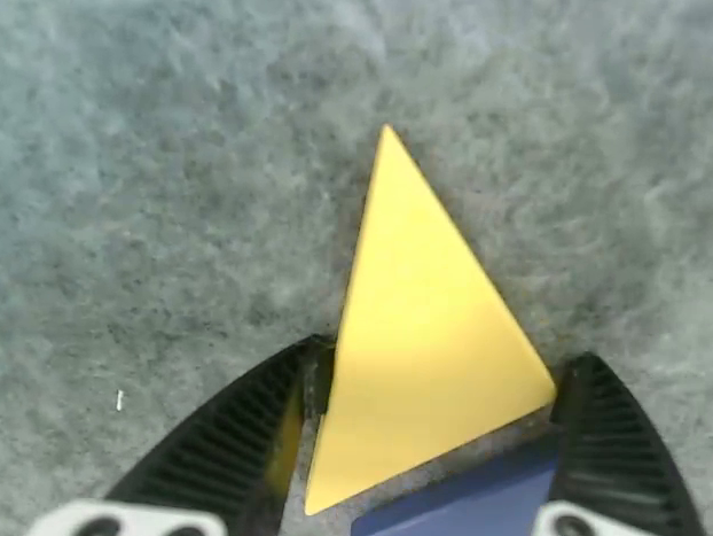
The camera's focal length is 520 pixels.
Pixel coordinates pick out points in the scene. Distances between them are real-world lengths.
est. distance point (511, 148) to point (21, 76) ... 85 millimeters
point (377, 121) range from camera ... 91 millimeters
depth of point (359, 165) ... 95 millimeters
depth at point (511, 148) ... 93 millimeters
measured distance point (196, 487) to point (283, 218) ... 49 millimeters
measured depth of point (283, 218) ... 100 millimeters
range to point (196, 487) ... 81 millimeters
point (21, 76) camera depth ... 88 millimeters
